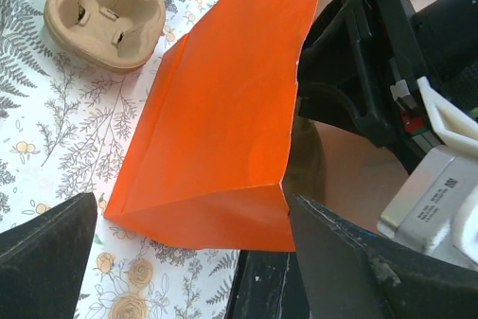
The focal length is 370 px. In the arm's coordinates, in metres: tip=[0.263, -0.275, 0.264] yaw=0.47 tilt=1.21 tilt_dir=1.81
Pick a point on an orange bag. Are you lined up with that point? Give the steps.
Orange bag: pixel (198, 186)
Spot straight below the gripper: (65, 235)
Error right in the image ≈ 0.035 m
Error up in the image ≈ 0.020 m
Image right, in the arm's axes = (cos(yaw), sin(yaw)) = (cos(0.47), sin(0.47)) = (0.892, 0.453)
Image up, in the arm's axes = (-sin(yaw), cos(yaw)) = (-0.453, 0.892)
Move = error right · image right + error up · image up = 0.035 · (0.892, 0.453) + 0.020 · (-0.453, 0.892) = (0.022, 0.034) m
Goal = tip + move = (0.263, -0.275) + (0.022, 0.034) = (0.285, -0.241) m
Length of the move = √(0.022² + 0.034²) = 0.040 m
Lined up (within 0.02 m)? 0.040 ≥ 0.02, so no
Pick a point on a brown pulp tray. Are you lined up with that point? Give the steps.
Brown pulp tray: pixel (105, 8)
Spot straight below the gripper: (65, 235)
Error right in the image ≈ 0.012 m
Error up in the image ≈ 0.234 m
Image right, in the arm's axes = (cos(yaw), sin(yaw)) = (cos(0.47), sin(0.47)) = (0.892, 0.453)
Image up, in the arm's axes = (-sin(yaw), cos(yaw)) = (-0.453, 0.892)
Move = error right · image right + error up · image up = 0.012 · (0.892, 0.453) + 0.234 · (-0.453, 0.892) = (-0.095, 0.214) m
Goal = tip + move = (0.263, -0.275) + (-0.095, 0.214) = (0.168, -0.061) m
Length of the move = √((-0.095)² + 0.214²) = 0.234 m
Lined up (within 0.02 m)? 0.234 ≥ 0.02, so no
